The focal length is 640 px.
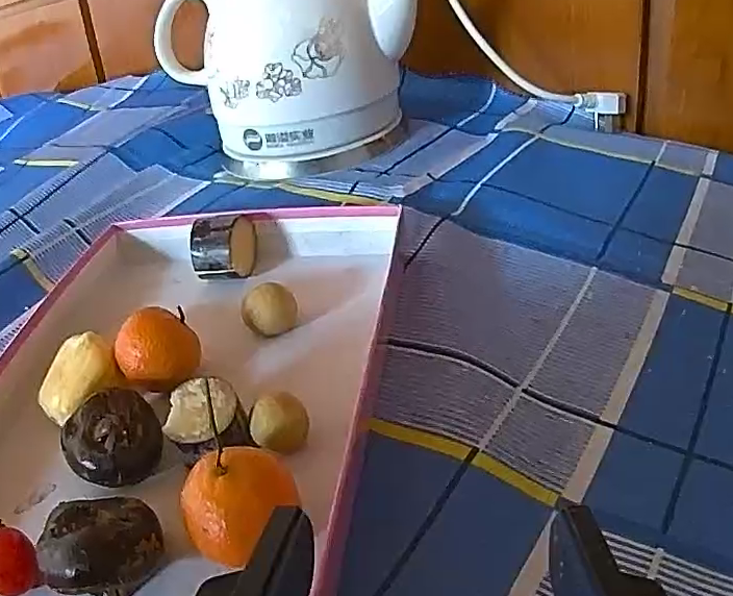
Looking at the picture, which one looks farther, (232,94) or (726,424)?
(232,94)

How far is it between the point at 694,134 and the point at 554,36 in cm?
14.9

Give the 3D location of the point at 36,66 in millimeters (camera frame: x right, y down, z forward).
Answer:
(-572, -404, 947)

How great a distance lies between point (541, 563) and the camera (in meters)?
0.199

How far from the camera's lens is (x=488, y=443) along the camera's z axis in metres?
0.243

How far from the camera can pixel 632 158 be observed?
1.462 feet

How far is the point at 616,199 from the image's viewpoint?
396 millimetres

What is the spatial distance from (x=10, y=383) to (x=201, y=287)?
0.122 m

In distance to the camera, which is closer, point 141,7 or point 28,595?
point 28,595

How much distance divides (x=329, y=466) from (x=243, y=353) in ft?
0.285

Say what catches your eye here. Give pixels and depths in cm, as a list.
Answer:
- white ceramic electric kettle [297, 49]: 42.0 cm
- small red tomato [9, 560]: 19.4 cm

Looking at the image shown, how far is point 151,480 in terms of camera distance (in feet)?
0.805

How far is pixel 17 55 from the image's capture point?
3.170 ft

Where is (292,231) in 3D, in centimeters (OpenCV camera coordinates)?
(-4.3, -3.8, 36.5)

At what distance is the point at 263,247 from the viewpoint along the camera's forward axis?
371 millimetres

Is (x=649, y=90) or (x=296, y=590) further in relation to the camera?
(x=649, y=90)

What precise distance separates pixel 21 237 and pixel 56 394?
10.01 inches

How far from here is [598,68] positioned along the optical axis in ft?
1.657
